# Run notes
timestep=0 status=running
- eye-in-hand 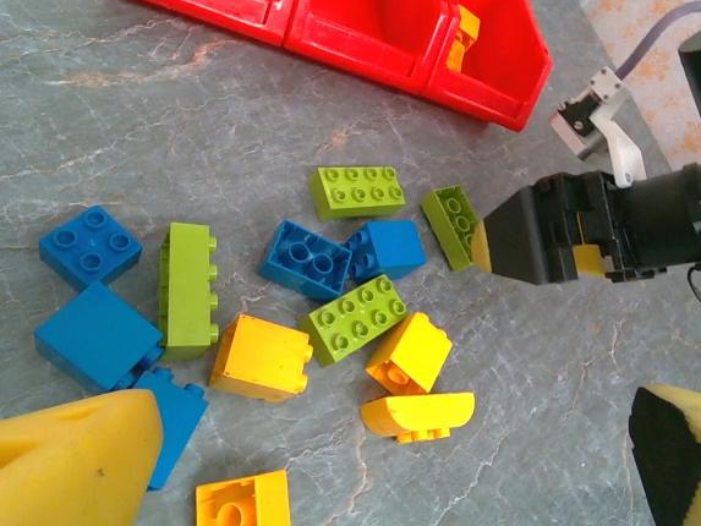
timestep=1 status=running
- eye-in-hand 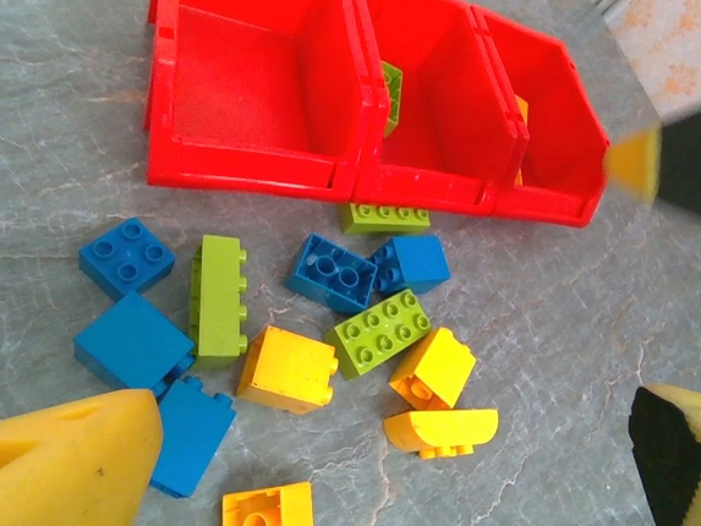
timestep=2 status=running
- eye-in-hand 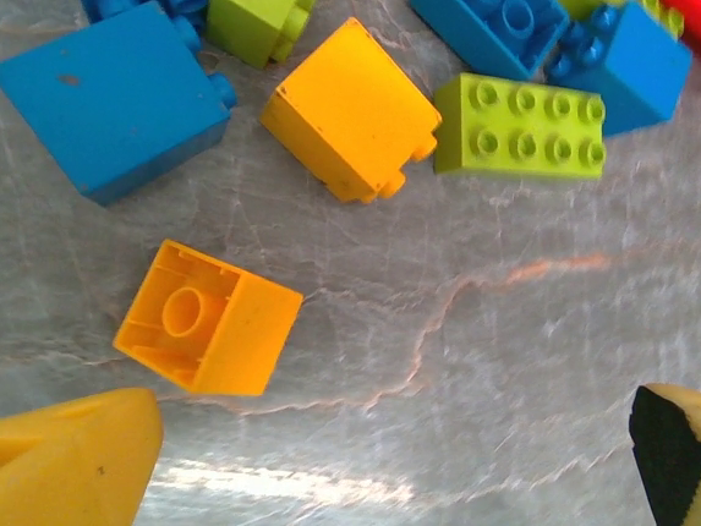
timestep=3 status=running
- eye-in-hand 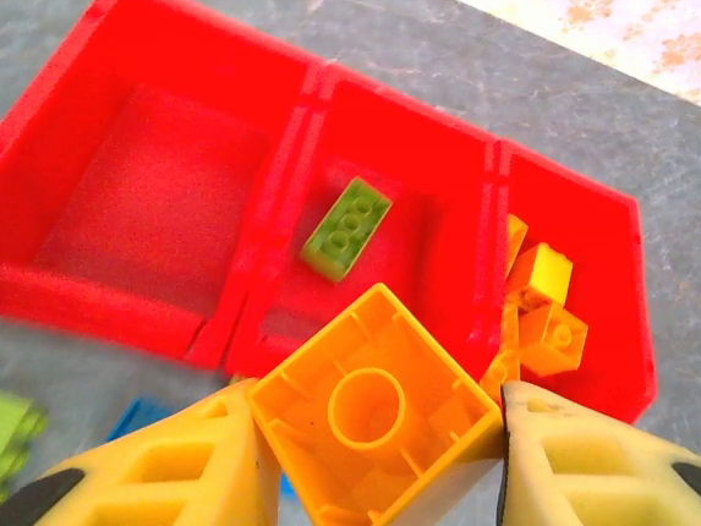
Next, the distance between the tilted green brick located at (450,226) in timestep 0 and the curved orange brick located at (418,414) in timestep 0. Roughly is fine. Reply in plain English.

The distance separating the tilted green brick located at (450,226) in timestep 0 and the curved orange brick located at (418,414) in timestep 0 is roughly 6 inches.

